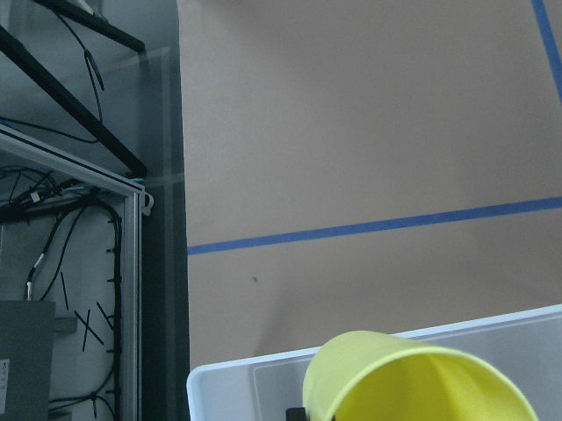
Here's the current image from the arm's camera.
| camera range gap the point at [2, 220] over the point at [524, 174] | 114.7 cm |
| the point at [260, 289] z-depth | 42.2 cm |
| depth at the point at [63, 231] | 142.0 cm |
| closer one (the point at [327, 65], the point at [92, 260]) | the point at [327, 65] |
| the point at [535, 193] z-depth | 36.7 cm |
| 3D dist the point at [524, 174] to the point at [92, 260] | 131.6 cm |
